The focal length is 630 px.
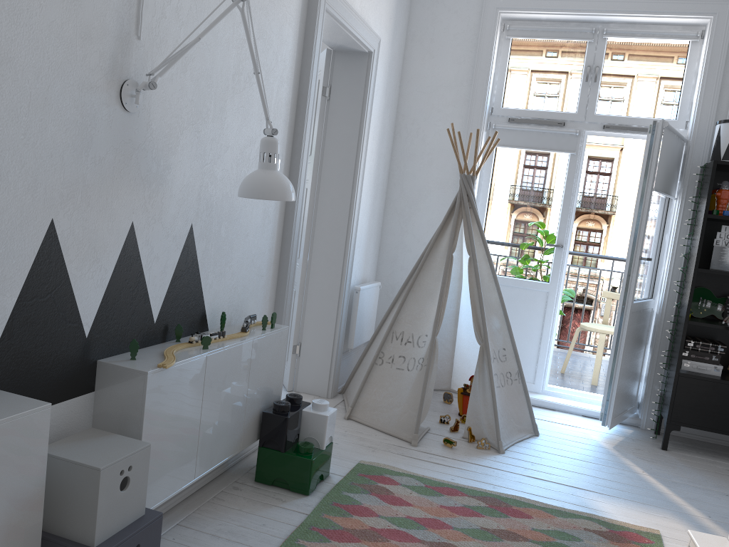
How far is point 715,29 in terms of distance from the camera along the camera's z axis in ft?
12.4

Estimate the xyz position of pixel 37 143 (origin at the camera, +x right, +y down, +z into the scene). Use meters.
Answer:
(-0.79, -0.33, 1.53)

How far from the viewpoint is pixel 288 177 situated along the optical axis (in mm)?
2911

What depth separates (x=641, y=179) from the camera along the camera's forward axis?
11.9 feet

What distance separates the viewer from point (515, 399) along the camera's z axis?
142 inches

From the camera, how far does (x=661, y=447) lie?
372cm

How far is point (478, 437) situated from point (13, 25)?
2873 millimetres

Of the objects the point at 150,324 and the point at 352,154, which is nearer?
the point at 150,324

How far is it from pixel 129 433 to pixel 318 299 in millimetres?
2044

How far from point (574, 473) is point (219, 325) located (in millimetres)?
1901

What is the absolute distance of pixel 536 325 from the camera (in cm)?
436

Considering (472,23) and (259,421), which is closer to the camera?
(259,421)

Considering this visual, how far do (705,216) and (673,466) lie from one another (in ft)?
4.55

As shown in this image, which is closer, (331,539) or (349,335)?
(331,539)

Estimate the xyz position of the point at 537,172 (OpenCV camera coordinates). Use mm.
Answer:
(1176, -726, 4299)

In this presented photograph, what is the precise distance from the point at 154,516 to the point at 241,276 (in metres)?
1.11

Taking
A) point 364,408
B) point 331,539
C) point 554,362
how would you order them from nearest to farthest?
point 331,539
point 364,408
point 554,362

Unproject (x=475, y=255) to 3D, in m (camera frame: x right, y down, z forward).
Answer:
(0.62, -0.13, 3.53)

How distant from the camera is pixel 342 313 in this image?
12.5ft

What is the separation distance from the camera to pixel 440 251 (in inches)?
144

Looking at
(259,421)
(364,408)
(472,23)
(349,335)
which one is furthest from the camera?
(472,23)

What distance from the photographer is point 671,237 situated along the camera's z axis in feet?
13.0

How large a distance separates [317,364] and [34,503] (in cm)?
243
